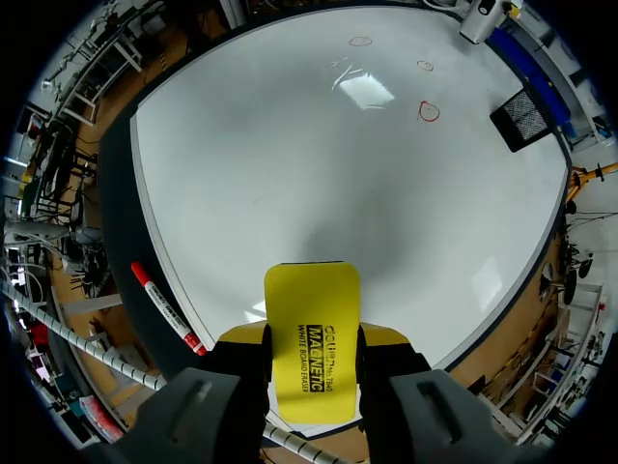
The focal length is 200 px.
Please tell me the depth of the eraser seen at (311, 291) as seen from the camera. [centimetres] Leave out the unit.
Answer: 9.4
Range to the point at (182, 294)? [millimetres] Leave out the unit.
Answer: 183
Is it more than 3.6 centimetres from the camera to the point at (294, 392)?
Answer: Yes
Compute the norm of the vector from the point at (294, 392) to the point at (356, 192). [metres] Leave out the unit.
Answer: 0.165
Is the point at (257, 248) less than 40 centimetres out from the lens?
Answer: Yes
